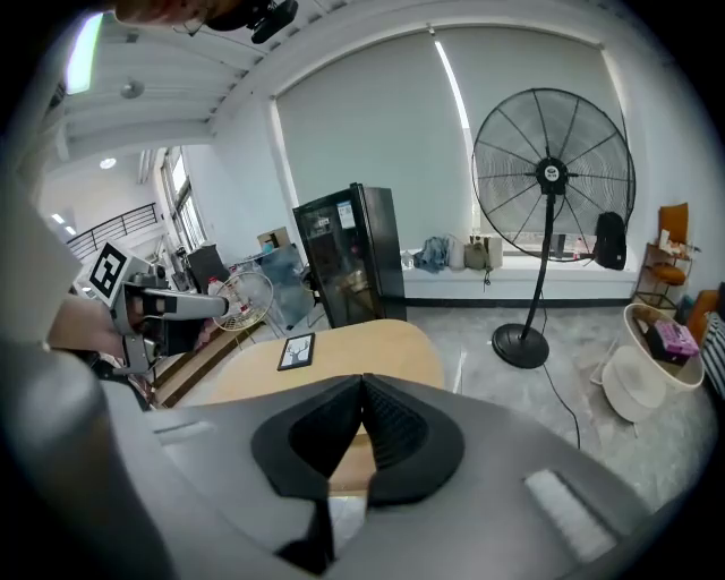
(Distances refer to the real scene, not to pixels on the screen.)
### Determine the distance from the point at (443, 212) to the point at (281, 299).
171.9 cm

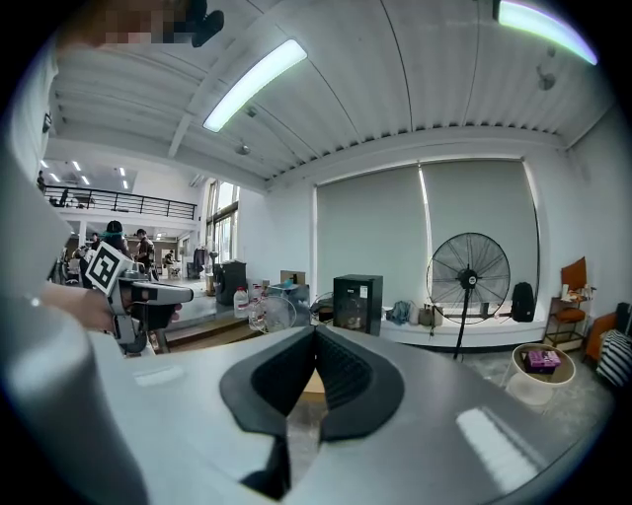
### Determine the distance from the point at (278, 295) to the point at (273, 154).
218.9 cm

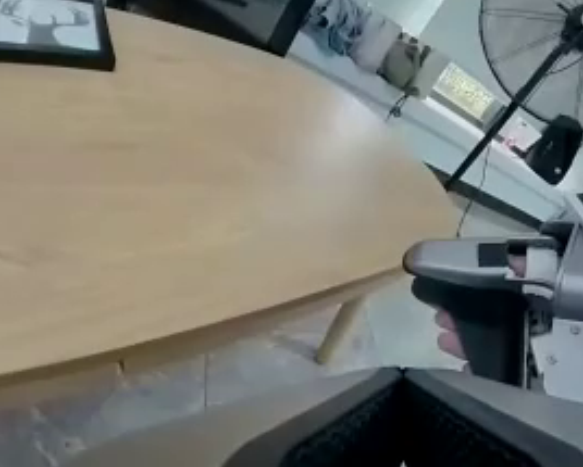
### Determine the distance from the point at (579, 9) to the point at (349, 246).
123.2 cm

